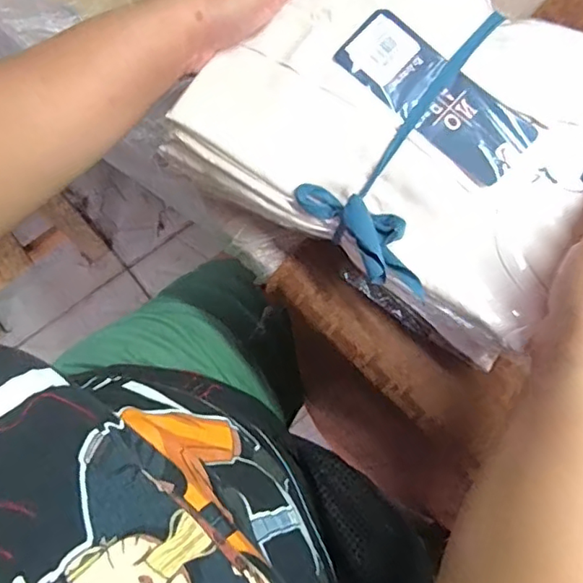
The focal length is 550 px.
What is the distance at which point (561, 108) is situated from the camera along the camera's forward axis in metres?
0.325

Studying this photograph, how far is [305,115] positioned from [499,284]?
148 mm

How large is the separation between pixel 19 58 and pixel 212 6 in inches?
4.20

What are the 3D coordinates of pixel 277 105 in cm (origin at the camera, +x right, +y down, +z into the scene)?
(-0.8, -11.1, 32.1)

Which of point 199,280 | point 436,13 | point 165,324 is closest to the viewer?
point 436,13

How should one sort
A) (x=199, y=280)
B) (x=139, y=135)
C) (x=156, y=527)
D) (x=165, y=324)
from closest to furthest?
(x=156, y=527) < (x=139, y=135) < (x=165, y=324) < (x=199, y=280)

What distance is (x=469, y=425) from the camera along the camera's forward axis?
36.3 cm

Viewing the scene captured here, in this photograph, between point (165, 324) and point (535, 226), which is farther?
point (165, 324)

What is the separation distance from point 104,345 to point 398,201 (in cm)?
30.2

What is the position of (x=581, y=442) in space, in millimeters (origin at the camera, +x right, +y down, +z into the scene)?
(130, 68, 254)

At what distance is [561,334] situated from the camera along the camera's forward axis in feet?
0.909

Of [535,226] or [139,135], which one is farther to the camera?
[139,135]

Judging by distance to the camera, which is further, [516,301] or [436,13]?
[436,13]

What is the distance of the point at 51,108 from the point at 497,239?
0.256 meters

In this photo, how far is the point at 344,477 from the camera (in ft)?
1.284

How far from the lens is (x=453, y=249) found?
0.317 metres

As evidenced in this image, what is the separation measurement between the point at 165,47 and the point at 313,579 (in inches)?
11.95

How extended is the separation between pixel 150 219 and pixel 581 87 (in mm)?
871

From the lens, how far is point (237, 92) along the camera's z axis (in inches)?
12.63

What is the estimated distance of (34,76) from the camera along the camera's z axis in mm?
281

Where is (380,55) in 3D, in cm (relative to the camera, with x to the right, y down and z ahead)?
(5.2, -14.0, 31.9)

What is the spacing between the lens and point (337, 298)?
1.229 feet

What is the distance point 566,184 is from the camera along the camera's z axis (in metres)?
0.315
